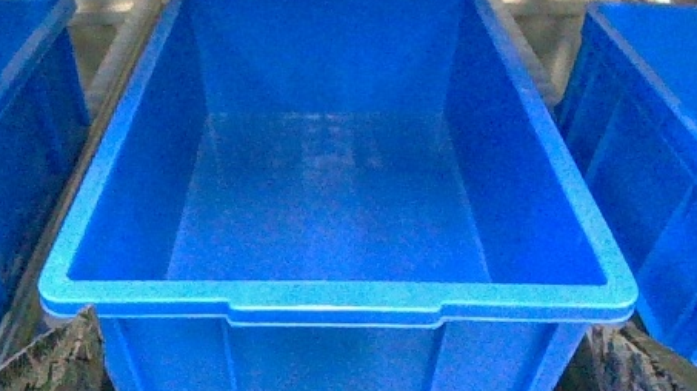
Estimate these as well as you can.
Say how far the tool tip is from the box seen at [337, 293]. Tell me briefly.
Approximately 0.250 m.
